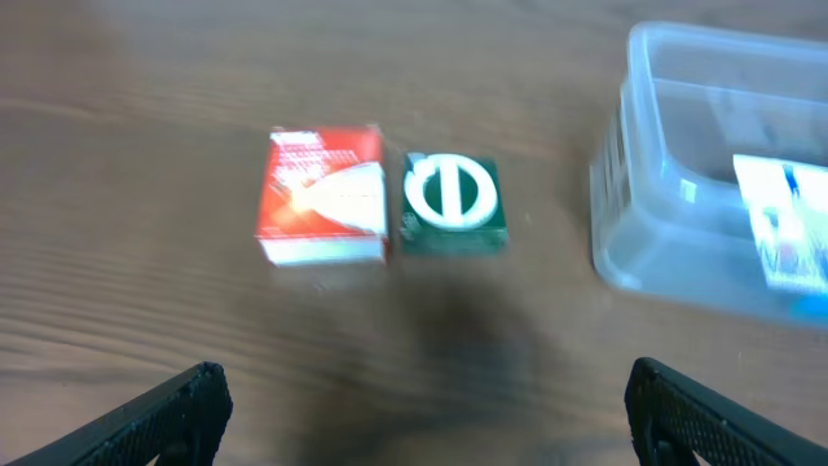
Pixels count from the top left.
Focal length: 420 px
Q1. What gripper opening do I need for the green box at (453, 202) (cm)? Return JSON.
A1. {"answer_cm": 6.0}

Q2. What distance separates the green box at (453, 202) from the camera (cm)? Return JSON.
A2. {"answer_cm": 25.4}

